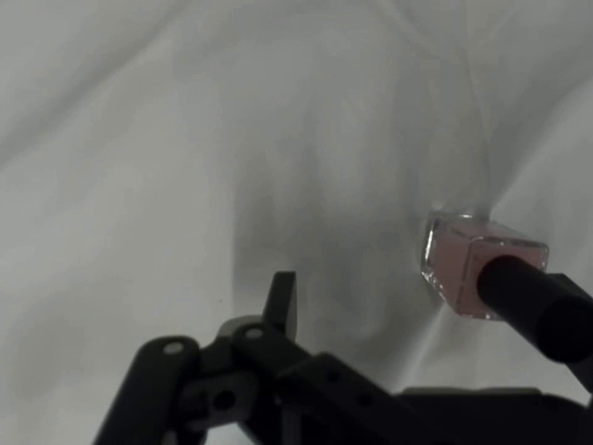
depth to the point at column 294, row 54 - 0.164 m
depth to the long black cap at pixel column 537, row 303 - 0.111 m
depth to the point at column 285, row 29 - 0.162 m
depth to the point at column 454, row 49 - 0.165 m
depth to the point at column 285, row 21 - 0.162 m
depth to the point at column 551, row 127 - 0.172 m
